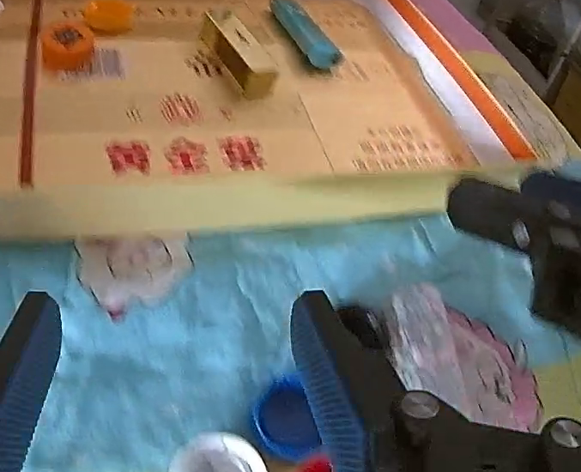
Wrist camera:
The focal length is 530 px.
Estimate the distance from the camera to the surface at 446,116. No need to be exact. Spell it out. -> Three hundred twenty-eight millimetres.
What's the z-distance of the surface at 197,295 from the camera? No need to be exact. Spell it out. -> Two hundred two millimetres.
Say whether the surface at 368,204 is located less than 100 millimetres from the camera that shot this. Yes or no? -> No.
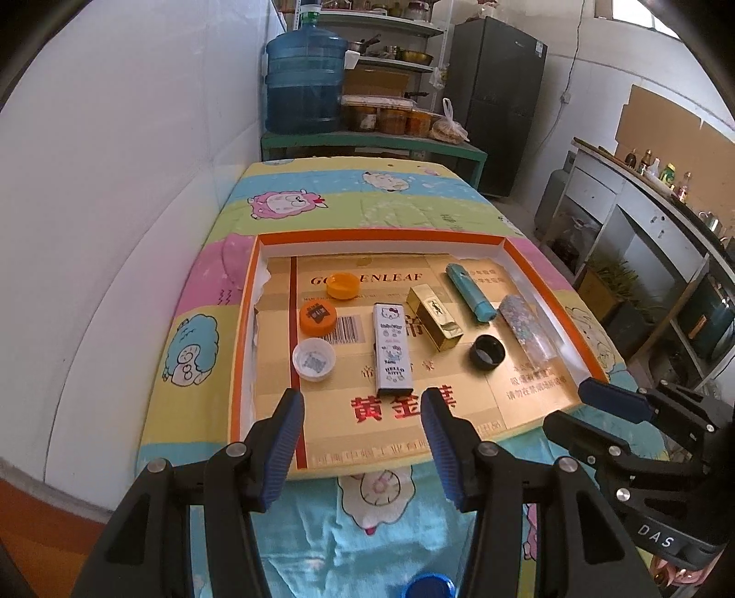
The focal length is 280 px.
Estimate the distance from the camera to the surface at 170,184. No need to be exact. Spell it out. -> Two hundred twenty millimetres.
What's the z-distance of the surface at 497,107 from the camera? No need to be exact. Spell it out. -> One thousand three hundred seventy millimetres.
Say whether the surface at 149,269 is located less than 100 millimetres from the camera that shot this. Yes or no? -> No.
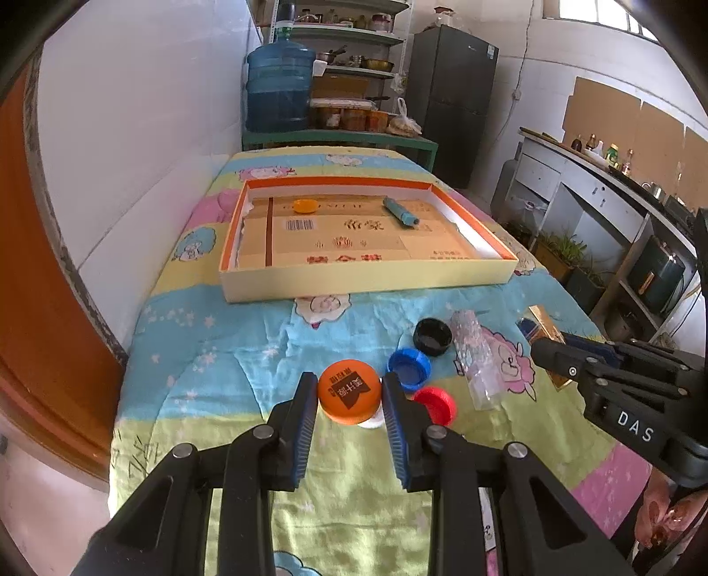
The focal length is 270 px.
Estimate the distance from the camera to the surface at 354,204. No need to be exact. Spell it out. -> Three hundred seventy-three millimetres.
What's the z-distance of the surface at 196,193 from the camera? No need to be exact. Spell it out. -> Three hundred sixty-nine millimetres.
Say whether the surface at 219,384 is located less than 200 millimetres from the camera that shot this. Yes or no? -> Yes.
